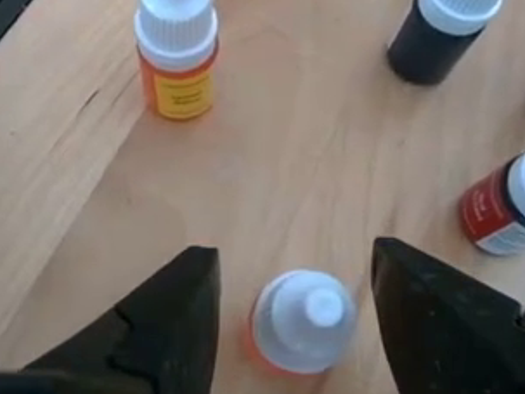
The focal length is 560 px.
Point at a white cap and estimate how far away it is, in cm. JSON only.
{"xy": [304, 315], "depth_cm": 8.8}
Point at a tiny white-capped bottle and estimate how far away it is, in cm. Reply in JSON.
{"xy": [458, 2], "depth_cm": 12.6}
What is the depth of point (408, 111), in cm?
15.1
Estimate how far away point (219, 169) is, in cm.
14.1
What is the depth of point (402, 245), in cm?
10.2
